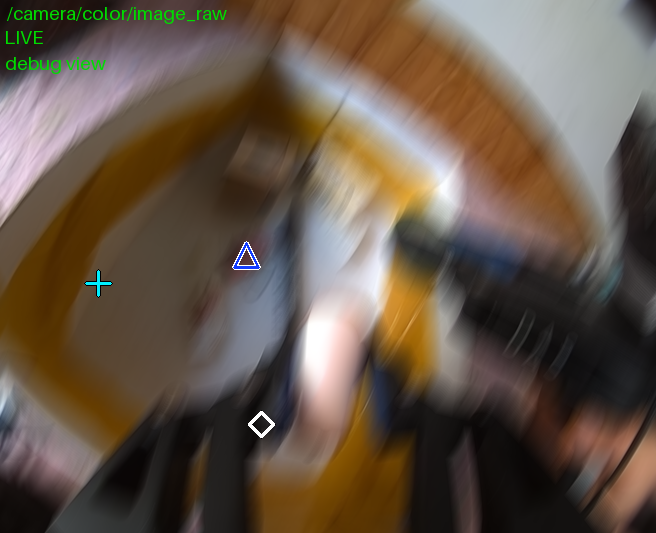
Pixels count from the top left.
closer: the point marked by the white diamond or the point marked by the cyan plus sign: The point marked by the white diamond.
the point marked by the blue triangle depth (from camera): 21.1 centimetres.
